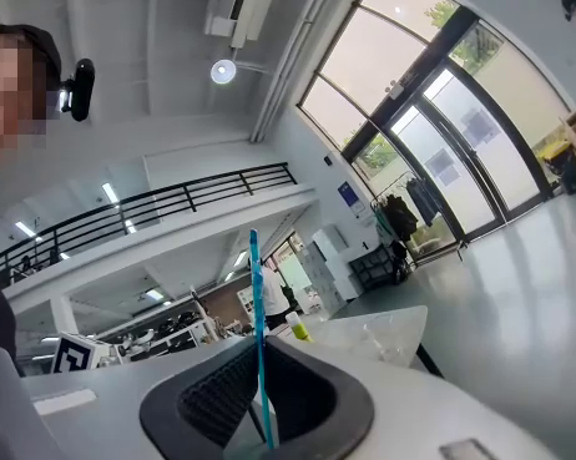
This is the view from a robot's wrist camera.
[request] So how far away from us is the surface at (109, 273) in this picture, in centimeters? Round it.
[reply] About 200 centimeters.
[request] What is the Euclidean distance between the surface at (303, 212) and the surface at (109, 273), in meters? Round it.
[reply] About 4.37 meters.
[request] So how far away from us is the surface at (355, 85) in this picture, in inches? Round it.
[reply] About 125 inches.
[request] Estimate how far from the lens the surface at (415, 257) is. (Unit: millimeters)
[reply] About 3345 millimeters.
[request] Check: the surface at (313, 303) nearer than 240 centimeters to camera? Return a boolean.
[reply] False
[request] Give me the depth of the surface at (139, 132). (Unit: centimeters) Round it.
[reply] About 351 centimeters.
